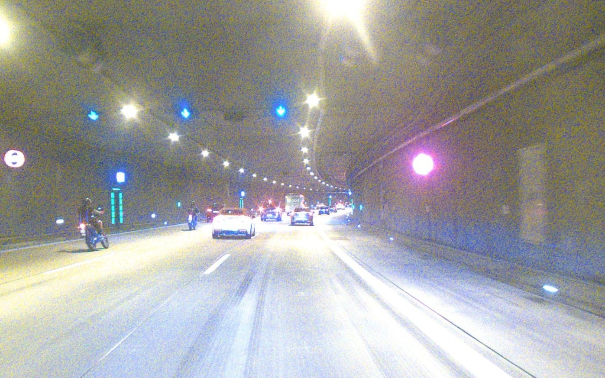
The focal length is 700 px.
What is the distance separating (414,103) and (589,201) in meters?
14.2

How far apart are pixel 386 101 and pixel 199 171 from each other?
44800mm

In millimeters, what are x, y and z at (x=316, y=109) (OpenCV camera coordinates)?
(565, -2992, 27668)

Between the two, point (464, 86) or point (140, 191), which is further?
point (140, 191)

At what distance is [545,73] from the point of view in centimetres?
1432

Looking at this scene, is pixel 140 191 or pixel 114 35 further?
pixel 140 191

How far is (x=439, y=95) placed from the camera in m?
22.4

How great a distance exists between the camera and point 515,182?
17.0m

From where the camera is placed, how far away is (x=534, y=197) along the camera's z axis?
15659 millimetres

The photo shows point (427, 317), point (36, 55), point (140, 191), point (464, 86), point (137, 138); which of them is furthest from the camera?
point (140, 191)

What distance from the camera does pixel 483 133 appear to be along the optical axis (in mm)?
19608

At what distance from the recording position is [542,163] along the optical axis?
15403 millimetres

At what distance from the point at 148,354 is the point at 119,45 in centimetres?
1357

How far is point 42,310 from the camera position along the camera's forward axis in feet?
32.2

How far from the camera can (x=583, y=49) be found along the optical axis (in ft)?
40.2

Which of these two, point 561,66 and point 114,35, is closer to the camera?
point 561,66

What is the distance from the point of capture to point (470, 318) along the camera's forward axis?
390 inches

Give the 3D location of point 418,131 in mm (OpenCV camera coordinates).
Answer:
(4858, -2302, 29501)

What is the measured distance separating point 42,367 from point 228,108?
68.2 ft

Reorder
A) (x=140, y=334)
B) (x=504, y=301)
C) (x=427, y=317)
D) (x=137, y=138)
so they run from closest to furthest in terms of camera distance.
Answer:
(x=140, y=334)
(x=427, y=317)
(x=504, y=301)
(x=137, y=138)

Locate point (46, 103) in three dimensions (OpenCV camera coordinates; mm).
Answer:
(-9130, -2910, 24889)

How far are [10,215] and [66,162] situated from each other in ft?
23.5

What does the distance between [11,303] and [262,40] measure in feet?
35.0
